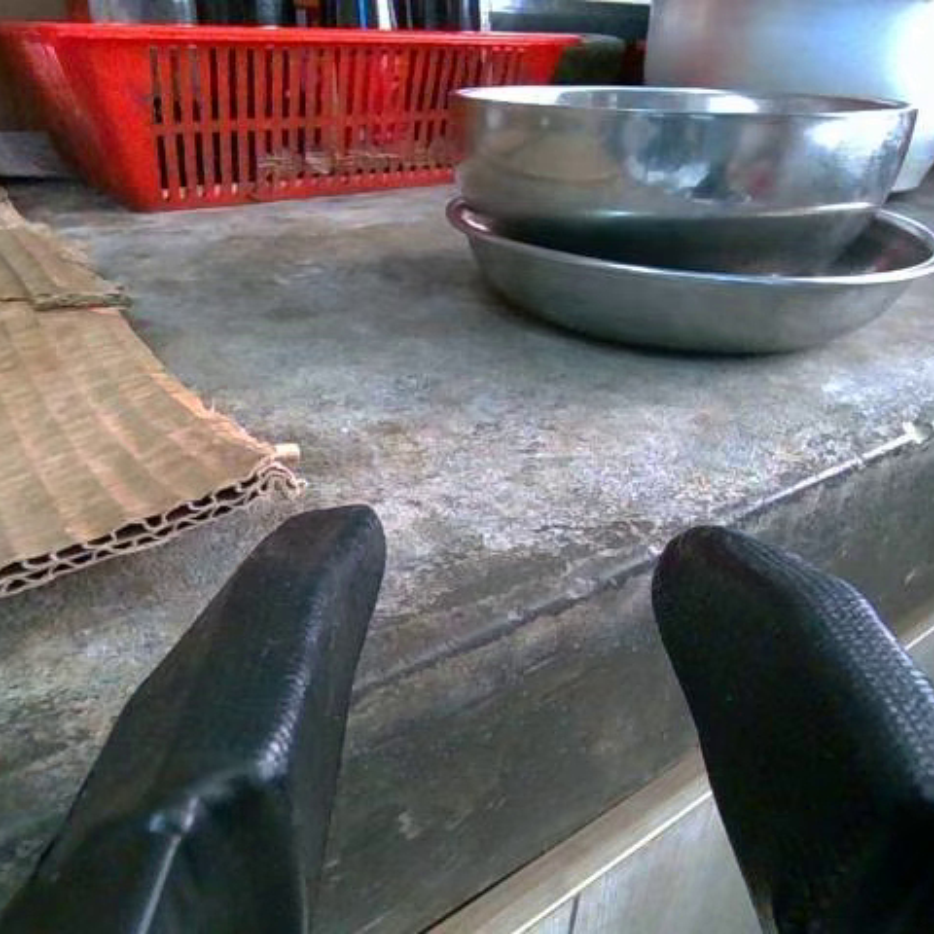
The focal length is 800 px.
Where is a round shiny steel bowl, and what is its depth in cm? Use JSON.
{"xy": [666, 176], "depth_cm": 21.5}
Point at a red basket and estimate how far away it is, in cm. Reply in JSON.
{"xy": [174, 117], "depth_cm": 38.9}
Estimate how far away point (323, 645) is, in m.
0.072
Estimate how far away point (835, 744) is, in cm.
6.3
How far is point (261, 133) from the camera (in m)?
0.415
